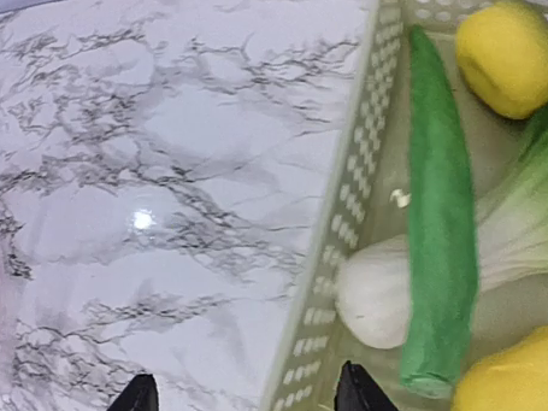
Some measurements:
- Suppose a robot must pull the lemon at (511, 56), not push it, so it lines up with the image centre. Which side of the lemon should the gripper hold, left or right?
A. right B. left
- B.
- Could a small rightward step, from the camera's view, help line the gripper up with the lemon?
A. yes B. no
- A.
